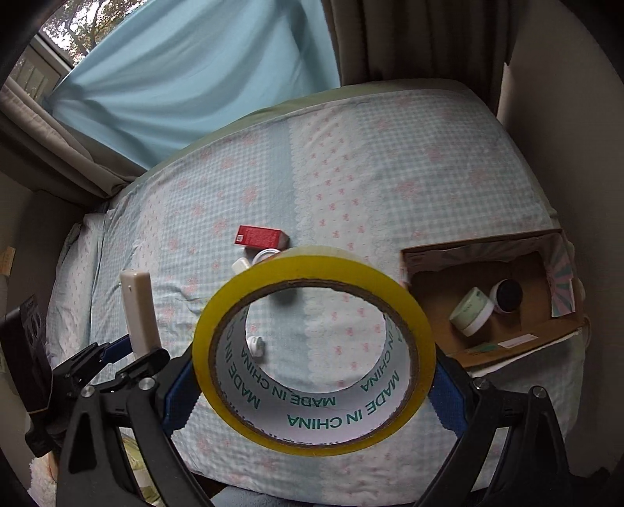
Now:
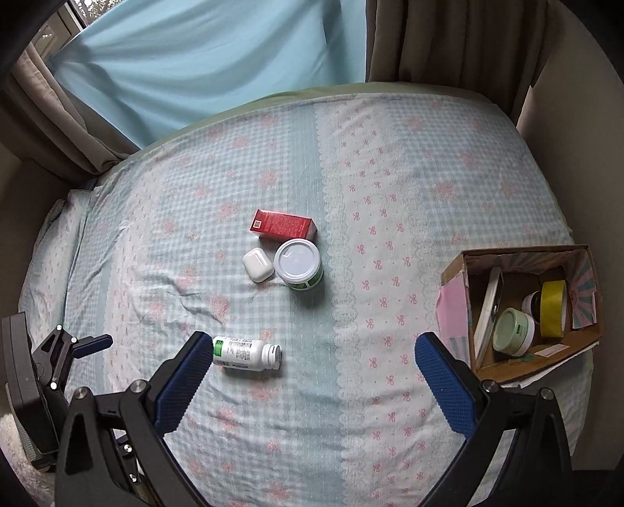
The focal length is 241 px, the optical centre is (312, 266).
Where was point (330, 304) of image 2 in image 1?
[302, 301]
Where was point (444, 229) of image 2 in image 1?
[403, 226]
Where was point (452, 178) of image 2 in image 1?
[415, 175]
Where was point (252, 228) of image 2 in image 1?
[236, 242]
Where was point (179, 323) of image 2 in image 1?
[186, 324]
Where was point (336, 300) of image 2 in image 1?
[306, 297]
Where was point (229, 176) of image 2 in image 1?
[219, 196]
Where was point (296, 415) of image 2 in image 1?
hidden
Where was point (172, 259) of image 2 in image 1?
[178, 271]
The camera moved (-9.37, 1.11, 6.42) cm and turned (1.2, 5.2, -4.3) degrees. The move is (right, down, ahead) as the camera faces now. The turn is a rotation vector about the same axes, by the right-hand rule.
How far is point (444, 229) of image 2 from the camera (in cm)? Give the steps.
Same point in image 1: (403, 226)
Lens distortion: too large to triangulate
Depth ≈ 36.8 cm
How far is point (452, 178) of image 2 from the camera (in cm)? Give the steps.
Same point in image 1: (415, 175)
Lens distortion: too large to triangulate
Depth ≈ 39.2 cm
